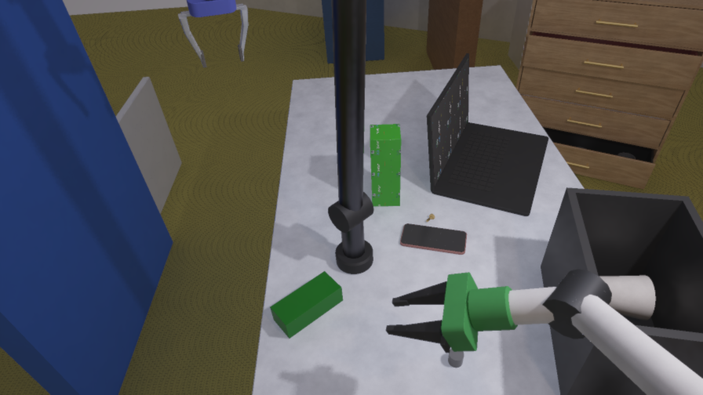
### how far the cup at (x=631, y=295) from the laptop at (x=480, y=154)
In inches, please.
22.1 in

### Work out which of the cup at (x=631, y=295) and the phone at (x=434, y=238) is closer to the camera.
The cup

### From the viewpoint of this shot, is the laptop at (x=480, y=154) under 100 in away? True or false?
True

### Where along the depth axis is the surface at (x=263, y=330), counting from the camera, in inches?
34.8 in

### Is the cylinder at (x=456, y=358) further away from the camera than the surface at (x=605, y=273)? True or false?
False

